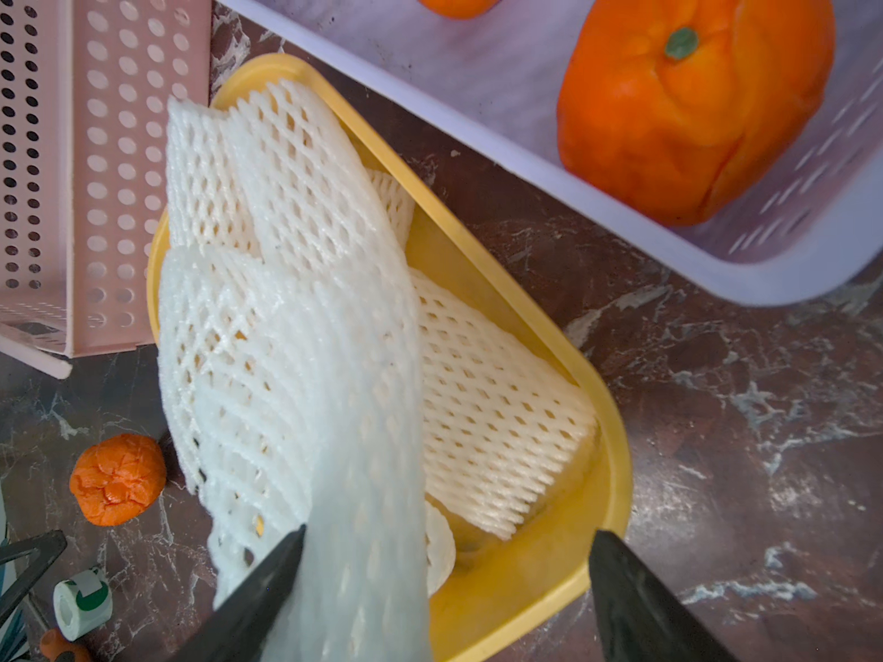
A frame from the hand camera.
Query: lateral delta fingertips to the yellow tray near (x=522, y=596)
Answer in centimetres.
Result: I'd say 2.6 centimetres right.
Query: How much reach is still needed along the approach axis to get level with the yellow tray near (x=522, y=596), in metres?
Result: Looks like 0.020 metres.
